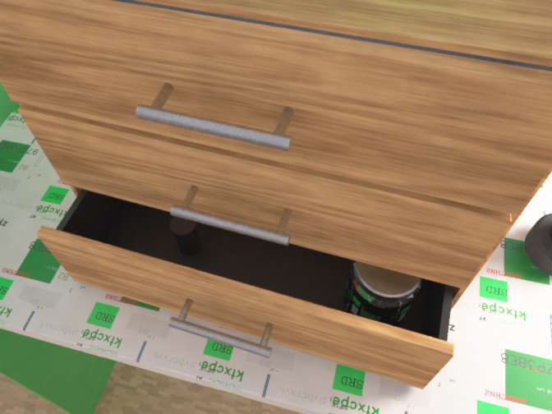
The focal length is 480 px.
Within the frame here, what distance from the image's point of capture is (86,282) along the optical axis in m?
0.605

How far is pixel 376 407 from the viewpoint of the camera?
535 mm

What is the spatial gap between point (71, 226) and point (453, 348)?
435 mm

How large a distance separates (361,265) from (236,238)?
0.650 ft

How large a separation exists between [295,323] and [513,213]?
23.5cm

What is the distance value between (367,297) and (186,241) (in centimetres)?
23.6

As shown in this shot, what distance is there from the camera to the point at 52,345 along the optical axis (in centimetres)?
107.4

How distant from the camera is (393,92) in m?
0.306

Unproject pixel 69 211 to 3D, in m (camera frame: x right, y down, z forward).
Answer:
(-0.246, 0.005, 0.563)

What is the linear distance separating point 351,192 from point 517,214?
0.418 feet

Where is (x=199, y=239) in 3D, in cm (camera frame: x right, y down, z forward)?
(-10.1, 4.2, 62.6)

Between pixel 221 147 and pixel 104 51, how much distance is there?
116mm

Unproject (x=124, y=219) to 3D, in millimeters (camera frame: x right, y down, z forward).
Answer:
(-213, 18, 669)

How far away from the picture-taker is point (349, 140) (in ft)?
1.152

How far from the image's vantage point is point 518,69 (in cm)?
27.7

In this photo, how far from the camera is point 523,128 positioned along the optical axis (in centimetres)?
29.9

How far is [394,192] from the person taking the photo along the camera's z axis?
0.387 m

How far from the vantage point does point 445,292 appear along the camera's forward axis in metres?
0.500
